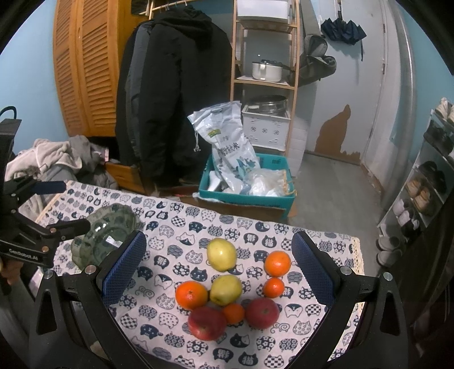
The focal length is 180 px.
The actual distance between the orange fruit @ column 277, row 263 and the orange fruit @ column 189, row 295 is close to 20.0 centimetres.
